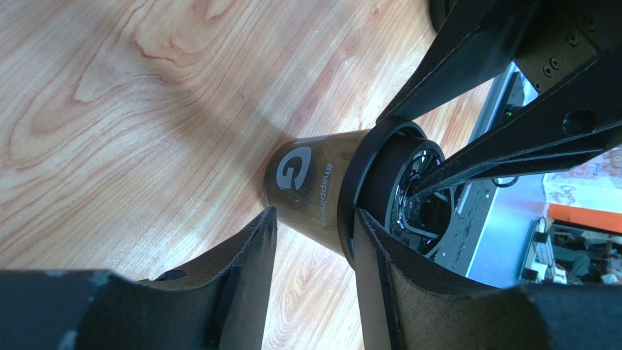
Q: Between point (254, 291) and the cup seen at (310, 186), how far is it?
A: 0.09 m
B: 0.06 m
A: A: 0.09 m
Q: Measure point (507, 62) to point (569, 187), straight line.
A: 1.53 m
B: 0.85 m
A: B: 0.85 m
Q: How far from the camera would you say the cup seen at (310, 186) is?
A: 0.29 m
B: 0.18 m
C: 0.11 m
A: B: 0.18 m
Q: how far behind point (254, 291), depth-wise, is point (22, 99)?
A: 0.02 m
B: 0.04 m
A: B: 0.04 m
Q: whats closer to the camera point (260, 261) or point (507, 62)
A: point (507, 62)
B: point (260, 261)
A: B: point (260, 261)
